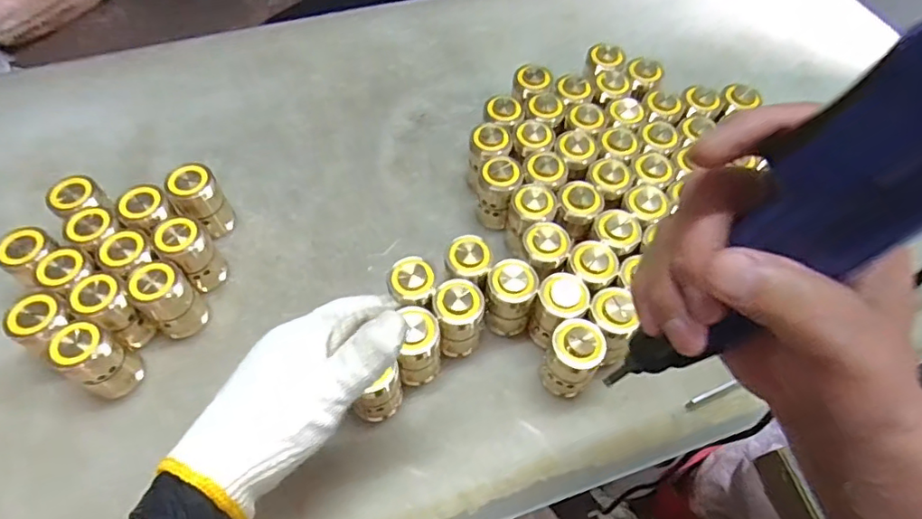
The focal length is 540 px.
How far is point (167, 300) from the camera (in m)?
0.409
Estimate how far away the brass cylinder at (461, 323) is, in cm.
42.4
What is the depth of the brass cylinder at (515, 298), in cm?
43.5
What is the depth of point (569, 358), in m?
0.388
